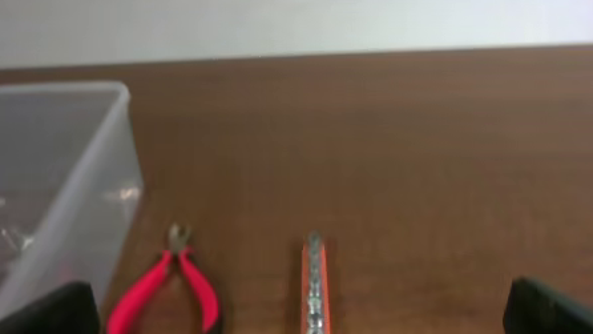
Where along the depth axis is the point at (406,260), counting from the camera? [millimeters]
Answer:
314 millimeters.
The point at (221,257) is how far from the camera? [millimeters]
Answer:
Maybe 324 millimeters.
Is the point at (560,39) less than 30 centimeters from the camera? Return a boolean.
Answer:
False
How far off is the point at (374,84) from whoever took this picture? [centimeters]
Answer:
The camera is 53.4 centimeters from the point at (374,84).
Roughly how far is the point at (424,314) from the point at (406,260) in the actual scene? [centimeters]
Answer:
It's about 4.5 centimeters.
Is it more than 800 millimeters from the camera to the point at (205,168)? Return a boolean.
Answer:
False
